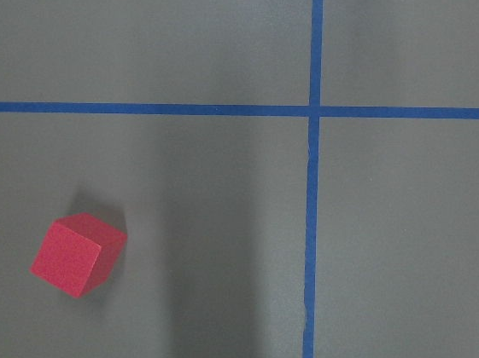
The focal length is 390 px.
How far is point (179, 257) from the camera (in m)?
0.38
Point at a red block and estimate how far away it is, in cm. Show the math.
Pixel: (80, 248)
Edge pixels: (59, 288), (97, 218)
Size in pixels = sqrt((97 - 59)^2 + (288 - 218)^2) = 80 px
Physical size: about 6.9 cm
Depth = focal length * physical size / size in pixels = 390 * 6.9 / 80 = 33.6 cm
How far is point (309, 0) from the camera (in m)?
0.37
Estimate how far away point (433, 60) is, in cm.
36.1
